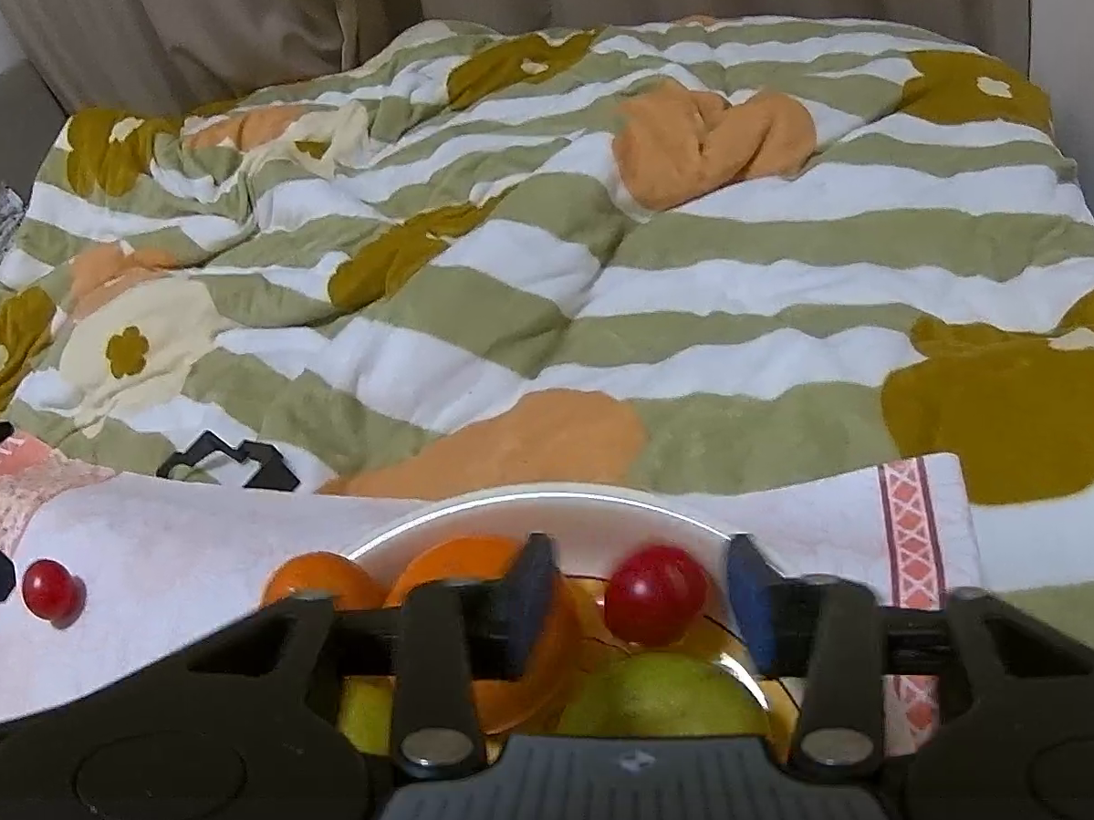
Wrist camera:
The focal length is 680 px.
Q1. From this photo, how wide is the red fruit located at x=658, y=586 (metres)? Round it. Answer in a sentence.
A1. The width across the red fruit located at x=658, y=586 works out to 0.02 m.

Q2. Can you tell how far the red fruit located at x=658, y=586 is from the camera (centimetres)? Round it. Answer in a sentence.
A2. From the lens, the red fruit located at x=658, y=586 is about 16 cm away.

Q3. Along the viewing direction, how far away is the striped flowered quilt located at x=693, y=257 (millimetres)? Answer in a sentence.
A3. The striped flowered quilt located at x=693, y=257 lies at roughly 616 mm from the camera.

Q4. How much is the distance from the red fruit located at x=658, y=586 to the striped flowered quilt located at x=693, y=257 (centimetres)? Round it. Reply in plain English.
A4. Straight-line distance, the red fruit located at x=658, y=586 to the striped flowered quilt located at x=693, y=257: 49 cm.

